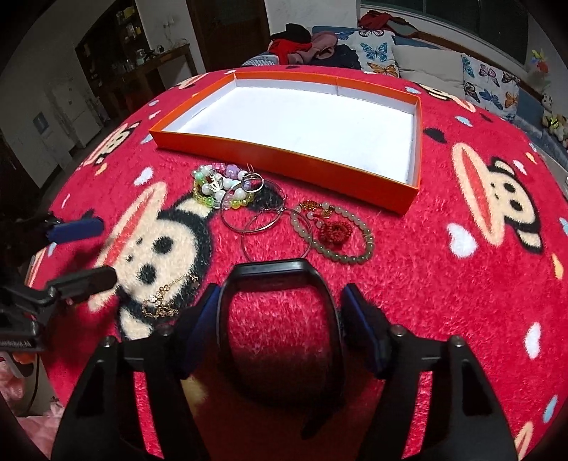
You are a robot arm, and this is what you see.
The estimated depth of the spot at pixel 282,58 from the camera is 103cm.
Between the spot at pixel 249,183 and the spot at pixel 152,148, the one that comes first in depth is the spot at pixel 249,183.
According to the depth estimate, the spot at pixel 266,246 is 14cm from the camera.
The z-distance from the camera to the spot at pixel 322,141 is 20cm.
